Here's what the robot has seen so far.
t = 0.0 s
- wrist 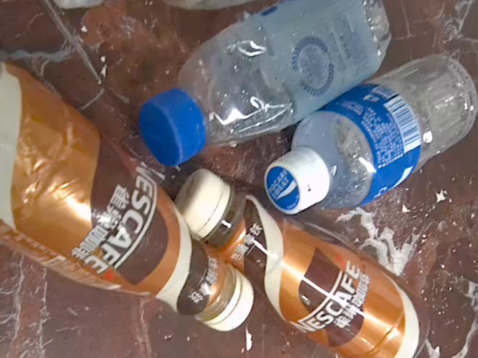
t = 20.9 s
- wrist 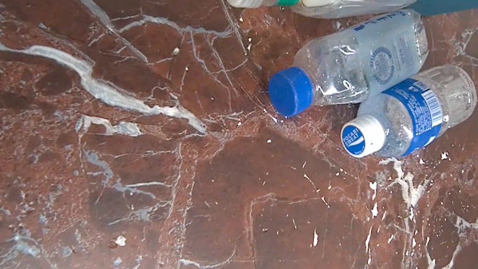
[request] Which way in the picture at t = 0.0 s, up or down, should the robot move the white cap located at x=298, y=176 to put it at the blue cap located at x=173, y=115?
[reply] Up.
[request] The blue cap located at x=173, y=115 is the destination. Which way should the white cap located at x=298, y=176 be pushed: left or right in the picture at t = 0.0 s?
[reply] Left.
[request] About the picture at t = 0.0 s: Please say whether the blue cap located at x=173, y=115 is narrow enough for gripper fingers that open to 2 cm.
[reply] No.
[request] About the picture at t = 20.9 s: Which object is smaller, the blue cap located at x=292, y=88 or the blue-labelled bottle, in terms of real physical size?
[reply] The blue cap.
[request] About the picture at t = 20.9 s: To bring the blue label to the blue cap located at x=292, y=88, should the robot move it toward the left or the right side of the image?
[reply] Left.
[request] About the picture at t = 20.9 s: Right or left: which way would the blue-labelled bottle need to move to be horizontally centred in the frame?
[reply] Left.
